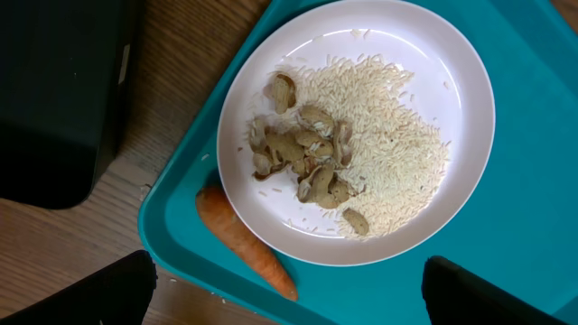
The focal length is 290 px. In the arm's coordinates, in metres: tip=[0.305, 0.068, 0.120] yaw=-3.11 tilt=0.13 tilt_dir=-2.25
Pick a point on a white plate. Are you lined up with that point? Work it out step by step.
White plate: at (418, 41)
Going straight down, the gripper lands at: (275, 157)
Offset right in the picture ≈ 0.091 m
Offset up in the picture ≈ 0.073 m
Picture right, in the arm's axes = (cos(yaw), sin(yaw)) = (cos(-3.11), sin(-3.11)) = (-1.000, -0.032)
Picture up, in the arm's axes = (-sin(yaw), cos(yaw)) = (0.032, -1.000)
Move = offset right × picture right + offset up × picture up = 0.091 × (-1.000, -0.032) + 0.073 × (0.032, -1.000) = (-0.089, -0.076) m
New position = tip + move = (0.305, 0.068) + (-0.089, -0.076) = (0.216, -0.008) m
Distance to move = √((-0.089)² + (-0.076)²) = 0.117 m
Lined up (within 0.02 m)? 0.117 ≥ 0.02, so no
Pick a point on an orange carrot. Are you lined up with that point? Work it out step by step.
Orange carrot: at (218, 215)
Going straight down, the gripper lands at: (275, 157)
Offset right in the picture ≈ -0.039 m
Offset up in the picture ≈ -0.039 m
Picture right, in the arm's axes = (cos(yaw), sin(yaw)) = (cos(-3.11), sin(-3.11)) = (-1.000, -0.032)
Picture up, in the arm's axes = (-sin(yaw), cos(yaw)) = (0.032, -1.000)
Move = offset right × picture right + offset up × picture up = -0.039 × (-1.000, -0.032) + (-0.039) × (0.032, -1.000) = (0.038, 0.040) m
New position = tip + move = (0.305, 0.068) + (0.038, 0.040) = (0.343, 0.108) m
Distance to move = √(0.038² + 0.040²) = 0.055 m
Lined up (within 0.02 m)? 0.055 ≥ 0.02, so no
